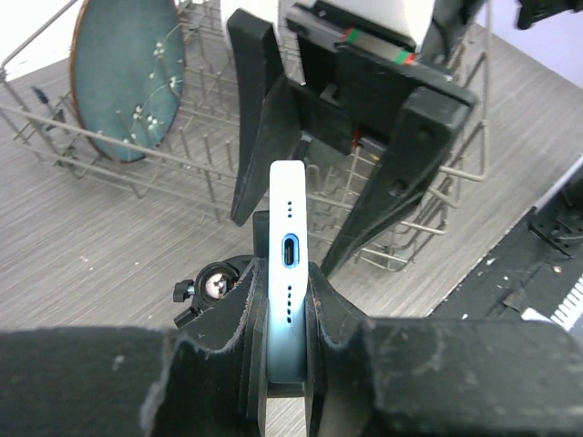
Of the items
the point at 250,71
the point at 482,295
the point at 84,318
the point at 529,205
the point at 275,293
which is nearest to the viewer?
the point at 275,293

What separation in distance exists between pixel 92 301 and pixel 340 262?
1.173 feet

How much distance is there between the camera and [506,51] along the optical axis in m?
0.71

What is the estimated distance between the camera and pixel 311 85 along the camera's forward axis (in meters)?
0.20

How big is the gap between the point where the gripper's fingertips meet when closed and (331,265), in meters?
0.06

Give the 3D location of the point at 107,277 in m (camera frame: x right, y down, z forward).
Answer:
(-0.230, 0.070, 0.441)

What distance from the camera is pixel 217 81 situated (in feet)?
1.93

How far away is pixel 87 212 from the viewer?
48.0 cm

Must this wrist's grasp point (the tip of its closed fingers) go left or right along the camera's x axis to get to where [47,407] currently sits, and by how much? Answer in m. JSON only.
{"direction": "left", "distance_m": 0.017}

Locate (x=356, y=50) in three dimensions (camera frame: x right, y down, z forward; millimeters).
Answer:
(26, -69, 145)

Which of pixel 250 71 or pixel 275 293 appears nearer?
pixel 275 293

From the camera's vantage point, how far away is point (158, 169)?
51.3cm

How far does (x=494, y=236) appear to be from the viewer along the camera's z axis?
19.86 inches

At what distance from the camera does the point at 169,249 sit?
0.46 meters

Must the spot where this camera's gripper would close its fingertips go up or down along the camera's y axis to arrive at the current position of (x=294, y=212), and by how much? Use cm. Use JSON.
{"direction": "up", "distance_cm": 2.1}

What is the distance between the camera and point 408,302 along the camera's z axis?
1.480 ft

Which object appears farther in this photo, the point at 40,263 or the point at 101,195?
the point at 101,195

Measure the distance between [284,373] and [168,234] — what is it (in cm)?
40.4

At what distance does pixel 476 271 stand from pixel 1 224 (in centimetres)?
63.3

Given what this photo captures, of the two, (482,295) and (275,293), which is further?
(482,295)

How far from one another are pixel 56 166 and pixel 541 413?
0.61m

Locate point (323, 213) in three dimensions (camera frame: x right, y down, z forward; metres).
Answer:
(0.044, -0.010, 0.501)

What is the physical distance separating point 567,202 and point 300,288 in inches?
23.02

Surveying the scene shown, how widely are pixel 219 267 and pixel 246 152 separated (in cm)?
6.6

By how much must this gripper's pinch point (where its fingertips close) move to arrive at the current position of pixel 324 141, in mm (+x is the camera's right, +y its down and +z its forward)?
(25, -70, 85)

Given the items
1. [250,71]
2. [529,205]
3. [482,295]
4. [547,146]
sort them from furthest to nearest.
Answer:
[547,146], [529,205], [482,295], [250,71]

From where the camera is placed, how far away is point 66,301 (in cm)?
42.4
